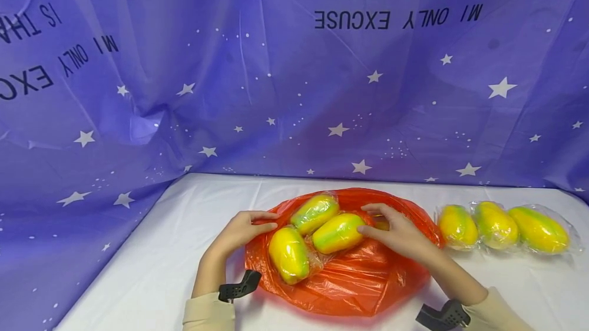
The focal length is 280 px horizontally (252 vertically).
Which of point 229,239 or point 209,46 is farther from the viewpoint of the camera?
point 209,46

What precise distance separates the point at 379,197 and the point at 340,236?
0.416 ft

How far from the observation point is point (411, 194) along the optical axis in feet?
2.128

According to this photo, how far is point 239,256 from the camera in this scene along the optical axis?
55.0cm

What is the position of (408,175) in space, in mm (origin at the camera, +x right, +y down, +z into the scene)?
(279, 28, 656)

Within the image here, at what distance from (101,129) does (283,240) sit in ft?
1.142

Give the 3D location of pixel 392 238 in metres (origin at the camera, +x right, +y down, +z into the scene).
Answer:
(0.148, 0.122, 0.405)

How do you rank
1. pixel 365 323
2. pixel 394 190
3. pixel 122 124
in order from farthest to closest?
pixel 394 190, pixel 122 124, pixel 365 323

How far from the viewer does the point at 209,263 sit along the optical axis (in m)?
0.437

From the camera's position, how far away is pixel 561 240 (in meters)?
0.450

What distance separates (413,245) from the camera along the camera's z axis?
0.386 m

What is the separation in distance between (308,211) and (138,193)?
40.1 cm

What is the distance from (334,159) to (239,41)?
0.332m

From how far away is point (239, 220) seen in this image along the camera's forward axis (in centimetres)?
50.6

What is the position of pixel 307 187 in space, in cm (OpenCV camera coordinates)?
(3.5, 6.2, 70.6)

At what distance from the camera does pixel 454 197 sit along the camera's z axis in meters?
0.627

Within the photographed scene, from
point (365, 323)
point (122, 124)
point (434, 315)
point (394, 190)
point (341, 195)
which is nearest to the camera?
point (434, 315)

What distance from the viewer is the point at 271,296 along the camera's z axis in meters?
0.484

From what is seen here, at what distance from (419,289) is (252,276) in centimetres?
26.7

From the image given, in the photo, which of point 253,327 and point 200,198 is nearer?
point 253,327

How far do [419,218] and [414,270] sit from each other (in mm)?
122

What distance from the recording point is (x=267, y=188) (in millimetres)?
715
